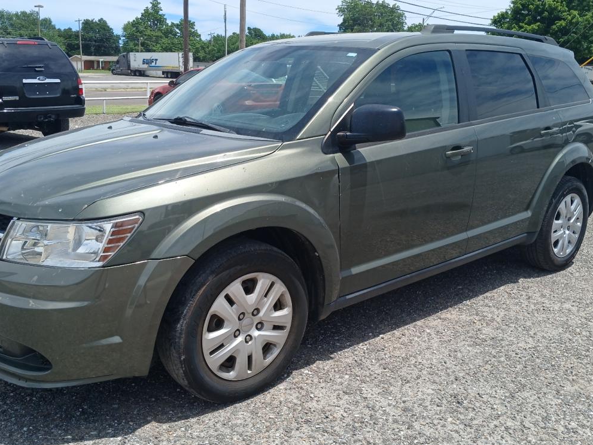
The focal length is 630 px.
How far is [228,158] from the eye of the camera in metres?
3.00

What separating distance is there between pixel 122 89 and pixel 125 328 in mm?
34126

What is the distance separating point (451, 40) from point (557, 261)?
2121mm

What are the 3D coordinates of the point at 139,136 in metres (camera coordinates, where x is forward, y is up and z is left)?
(3.46, 0.47, 0.86)

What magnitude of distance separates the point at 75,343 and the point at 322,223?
52.2 inches

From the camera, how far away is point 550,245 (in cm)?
499

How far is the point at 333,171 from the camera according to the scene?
10.8ft

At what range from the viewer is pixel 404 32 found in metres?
4.34

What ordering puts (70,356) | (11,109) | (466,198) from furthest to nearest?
1. (11,109)
2. (466,198)
3. (70,356)

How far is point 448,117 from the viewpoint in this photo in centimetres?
398

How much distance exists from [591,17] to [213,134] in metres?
61.5

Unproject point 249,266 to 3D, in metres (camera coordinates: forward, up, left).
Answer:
(2.98, -0.21, 0.22)

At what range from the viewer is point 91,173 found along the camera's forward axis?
9.34 feet

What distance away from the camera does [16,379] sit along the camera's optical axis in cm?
273

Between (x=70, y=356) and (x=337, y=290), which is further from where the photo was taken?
(x=337, y=290)

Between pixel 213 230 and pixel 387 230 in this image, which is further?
pixel 387 230

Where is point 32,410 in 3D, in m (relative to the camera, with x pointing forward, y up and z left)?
(3.01, -0.89, 1.25)

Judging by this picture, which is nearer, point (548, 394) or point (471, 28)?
point (548, 394)

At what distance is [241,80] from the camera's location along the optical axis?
395 cm

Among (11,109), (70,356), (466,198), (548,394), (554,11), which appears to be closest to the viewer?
(70,356)

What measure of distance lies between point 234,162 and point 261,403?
1.20 metres

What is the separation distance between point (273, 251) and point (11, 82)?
9184 mm

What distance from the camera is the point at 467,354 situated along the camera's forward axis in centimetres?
371
